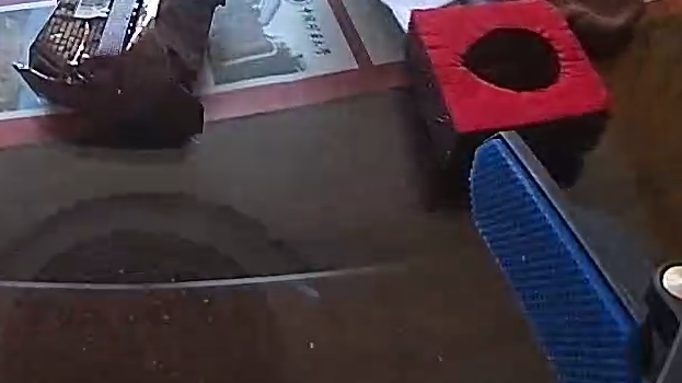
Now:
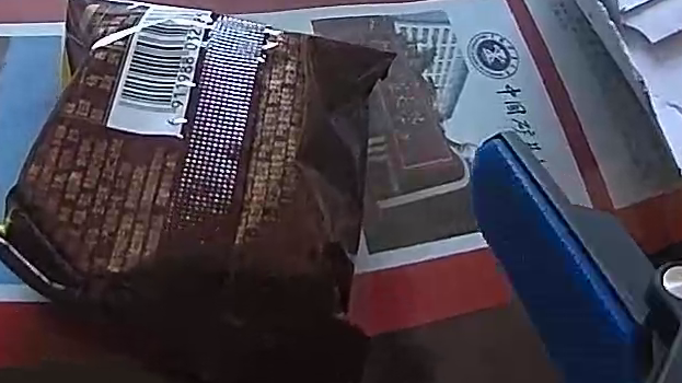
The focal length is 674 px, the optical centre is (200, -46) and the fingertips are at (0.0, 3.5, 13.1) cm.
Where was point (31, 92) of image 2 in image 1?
[41, 30]
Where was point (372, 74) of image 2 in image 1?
[212, 2]
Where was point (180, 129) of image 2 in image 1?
[104, 18]
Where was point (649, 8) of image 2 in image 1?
out of view
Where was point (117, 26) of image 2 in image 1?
out of view
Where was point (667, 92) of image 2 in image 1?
[412, 2]
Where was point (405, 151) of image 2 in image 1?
[237, 39]
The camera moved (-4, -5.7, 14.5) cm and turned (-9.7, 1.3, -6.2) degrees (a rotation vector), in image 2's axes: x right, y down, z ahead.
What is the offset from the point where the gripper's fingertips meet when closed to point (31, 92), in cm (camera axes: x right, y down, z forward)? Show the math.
Same point in image 1: (41, 30)
Lens distortion: small
Without the rotation = (41, 30) rotated by (9.7, -1.3, 6.2) degrees = (24, -103)
Disparity in y = -103 - 92 = -195 px
Pixels from centre = -103 - (-46) = -57 px
Depth = (focal length * move down - pixels from centre * move ahead) / disparity = (674 * (-5.7) - (-57) * 14.5) / (-195) = (-3841.8 - (-826.5)) / (-195) = -3015.3 / (-195) = 15.5 cm
Right of the camera ~ -4.0 cm
Down from the camera ~ 3.3 cm
Offset = (right, down, depth) - fingertips = (-4.0, 3.3, 15.5) - (0.0, 3.5, 13.1) = (-4.0, -0.2, 2.4) cm
Between the fingers? no
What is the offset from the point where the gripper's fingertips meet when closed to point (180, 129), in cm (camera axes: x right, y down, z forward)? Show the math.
Same point in image 1: (104, 18)
Lens distortion: small
Without the rotation = (104, 18) rotated by (9.7, -1.3, 6.2) degrees = (88, -108)
Disparity in y = -108 - 129 = -237 px
Pixels from centre = -108 - (-46) = -62 px
Depth = (focal length * move down - pixels from centre * move ahead) / disparity = (674 * (-5.7) - (-62) * 14.5) / (-237) = (-3841.8 - (-899)) / (-237) = -2942.8 / (-237) = 12.4 cm
Right of the camera = (x - centre x) * depth / focal length = (180 - 200) * 12.4 / 674 = -0.4 cm
Down from the camera = (y - centre y) * depth / focal length = (129 - (-46)) * 12.4 / 674 = 3.2 cm
Offset = (right, down, depth) - fingertips = (-0.4, 3.2, 12.4) - (0.0, 3.5, 13.1) = (-0.4, -0.3, -0.7) cm
Between the fingers? yes
